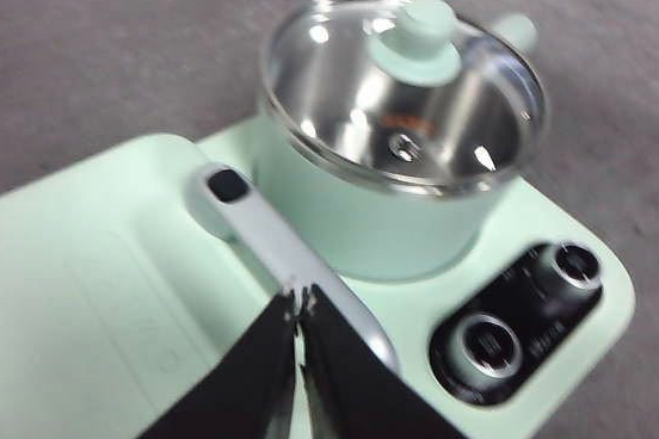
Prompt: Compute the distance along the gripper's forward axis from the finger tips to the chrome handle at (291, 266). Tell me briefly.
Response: It's 10.5 cm.

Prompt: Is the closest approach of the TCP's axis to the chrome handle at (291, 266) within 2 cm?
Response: nope

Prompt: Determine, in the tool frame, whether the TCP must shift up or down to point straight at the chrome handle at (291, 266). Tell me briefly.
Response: The gripper should go down.

